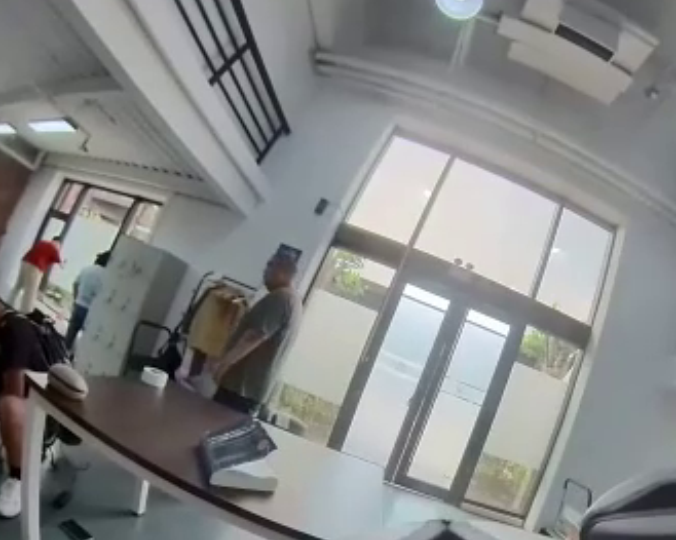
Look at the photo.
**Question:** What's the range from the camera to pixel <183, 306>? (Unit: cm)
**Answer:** Somewhere near 399.9 cm.

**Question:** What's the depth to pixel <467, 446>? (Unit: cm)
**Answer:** I'd estimate 293.7 cm.

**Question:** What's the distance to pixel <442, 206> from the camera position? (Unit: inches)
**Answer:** 162.4 in, roughly.

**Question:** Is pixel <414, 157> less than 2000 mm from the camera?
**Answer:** No

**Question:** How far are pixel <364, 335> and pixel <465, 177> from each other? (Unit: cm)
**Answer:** The distance is about 261.9 cm.

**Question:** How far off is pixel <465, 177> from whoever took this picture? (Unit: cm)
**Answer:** Estimated at 424.3 cm.

